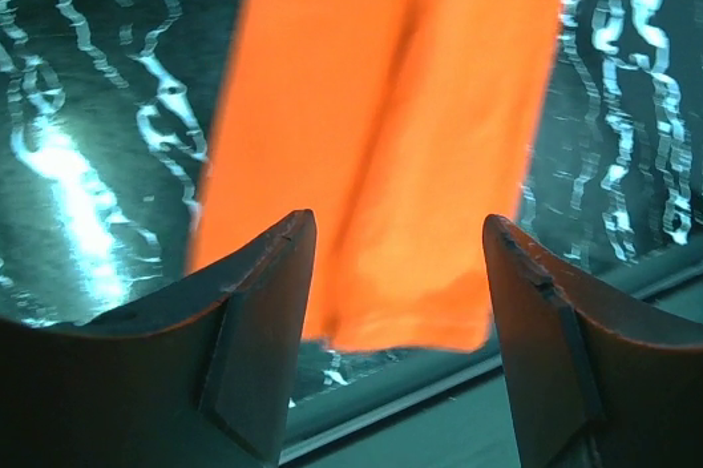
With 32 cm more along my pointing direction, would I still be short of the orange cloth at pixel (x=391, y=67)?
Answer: No
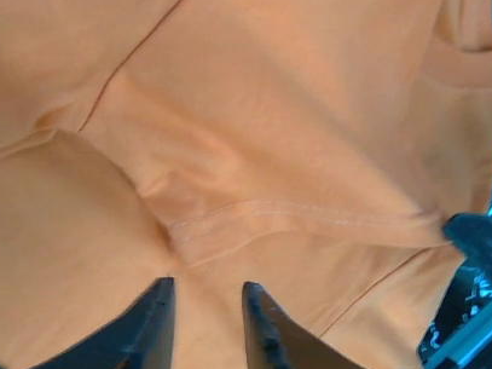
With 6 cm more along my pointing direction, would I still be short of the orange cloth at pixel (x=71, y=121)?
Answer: No
